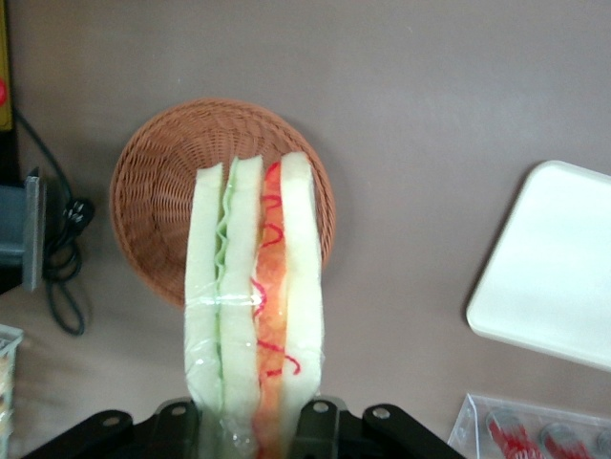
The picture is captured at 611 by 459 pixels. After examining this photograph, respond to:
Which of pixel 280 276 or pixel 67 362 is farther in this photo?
pixel 67 362

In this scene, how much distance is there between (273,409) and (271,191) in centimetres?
7.8

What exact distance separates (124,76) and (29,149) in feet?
0.571

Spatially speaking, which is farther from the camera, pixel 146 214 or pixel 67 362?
pixel 67 362

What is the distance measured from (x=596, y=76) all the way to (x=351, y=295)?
0.421m

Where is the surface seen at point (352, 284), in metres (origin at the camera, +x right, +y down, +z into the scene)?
(0.066, 0.074, 0.550)

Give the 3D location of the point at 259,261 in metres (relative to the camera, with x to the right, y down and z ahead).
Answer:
(-0.017, 0.009, 0.129)

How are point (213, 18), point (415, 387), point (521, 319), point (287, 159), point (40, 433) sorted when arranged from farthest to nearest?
point (40, 433)
point (415, 387)
point (521, 319)
point (213, 18)
point (287, 159)

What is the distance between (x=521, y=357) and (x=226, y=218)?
602 mm

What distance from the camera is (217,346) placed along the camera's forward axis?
121mm

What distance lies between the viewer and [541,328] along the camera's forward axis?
0.557 m

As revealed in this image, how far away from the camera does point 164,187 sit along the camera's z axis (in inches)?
19.83

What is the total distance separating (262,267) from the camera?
0.422 ft

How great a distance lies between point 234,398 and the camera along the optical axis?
0.114 m

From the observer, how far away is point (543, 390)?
592mm

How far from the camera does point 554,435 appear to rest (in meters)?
0.603

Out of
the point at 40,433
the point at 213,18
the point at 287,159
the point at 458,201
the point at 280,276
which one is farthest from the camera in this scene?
the point at 40,433

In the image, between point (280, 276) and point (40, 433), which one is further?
point (40, 433)

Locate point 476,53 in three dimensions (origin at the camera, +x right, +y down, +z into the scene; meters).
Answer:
(0.208, -0.223, 0.454)

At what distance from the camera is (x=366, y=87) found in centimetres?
47.0

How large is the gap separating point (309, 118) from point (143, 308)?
38.2cm

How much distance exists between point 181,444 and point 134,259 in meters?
0.451

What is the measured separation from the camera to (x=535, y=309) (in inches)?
21.57
